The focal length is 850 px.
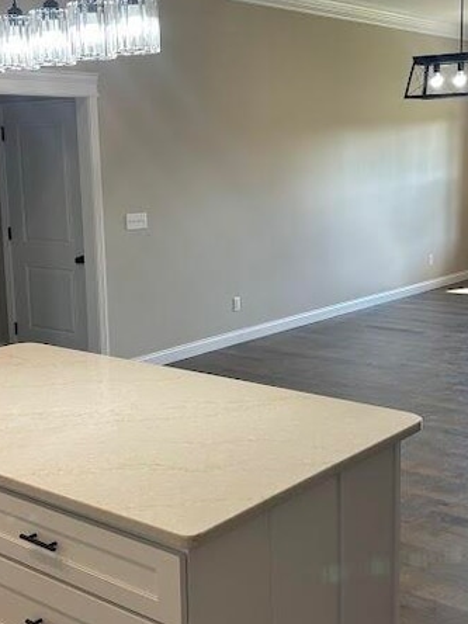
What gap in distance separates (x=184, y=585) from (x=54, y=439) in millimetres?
701

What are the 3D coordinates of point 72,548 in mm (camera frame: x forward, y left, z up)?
(1944, 365, -534)

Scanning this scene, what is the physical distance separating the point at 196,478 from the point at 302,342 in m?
5.43

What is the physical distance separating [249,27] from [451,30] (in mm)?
3786

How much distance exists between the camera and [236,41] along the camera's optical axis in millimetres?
6905

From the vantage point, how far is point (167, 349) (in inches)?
263

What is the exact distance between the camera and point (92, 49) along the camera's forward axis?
2737mm

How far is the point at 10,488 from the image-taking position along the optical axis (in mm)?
2036

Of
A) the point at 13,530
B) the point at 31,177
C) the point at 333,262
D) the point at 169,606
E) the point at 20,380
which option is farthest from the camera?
the point at 333,262

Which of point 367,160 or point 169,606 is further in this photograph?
point 367,160

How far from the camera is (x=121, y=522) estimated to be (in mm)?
1791

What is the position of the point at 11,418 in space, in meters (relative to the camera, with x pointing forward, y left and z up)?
(2.48, 0.64, -0.31)

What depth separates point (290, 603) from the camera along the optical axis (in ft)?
6.72

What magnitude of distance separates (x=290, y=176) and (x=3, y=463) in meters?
5.88

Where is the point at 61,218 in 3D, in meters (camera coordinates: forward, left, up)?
(6.39, 1.29, 0.70)

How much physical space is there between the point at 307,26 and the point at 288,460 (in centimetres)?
629

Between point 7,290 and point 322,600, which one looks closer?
point 322,600

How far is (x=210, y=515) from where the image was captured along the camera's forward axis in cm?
178

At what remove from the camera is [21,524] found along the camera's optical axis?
2.06 metres

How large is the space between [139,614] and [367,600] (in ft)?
2.52

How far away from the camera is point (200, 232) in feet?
22.4

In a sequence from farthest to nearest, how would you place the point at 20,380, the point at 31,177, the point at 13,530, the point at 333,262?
1. the point at 333,262
2. the point at 31,177
3. the point at 20,380
4. the point at 13,530

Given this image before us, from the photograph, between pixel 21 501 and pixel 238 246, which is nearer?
pixel 21 501
